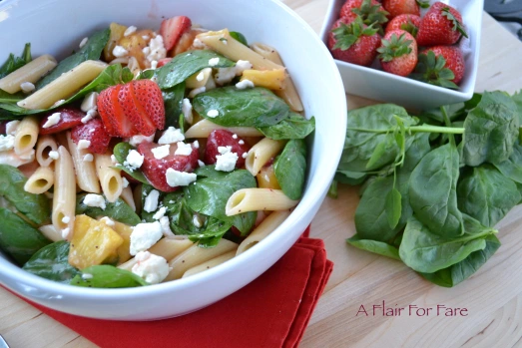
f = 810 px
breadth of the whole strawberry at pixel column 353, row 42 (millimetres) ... 33
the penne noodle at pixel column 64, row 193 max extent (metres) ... 0.048
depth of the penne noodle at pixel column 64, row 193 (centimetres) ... 42.2
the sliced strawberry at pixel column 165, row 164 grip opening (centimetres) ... 2.8
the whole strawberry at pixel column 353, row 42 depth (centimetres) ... 53.7
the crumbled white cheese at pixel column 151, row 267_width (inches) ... 0.7
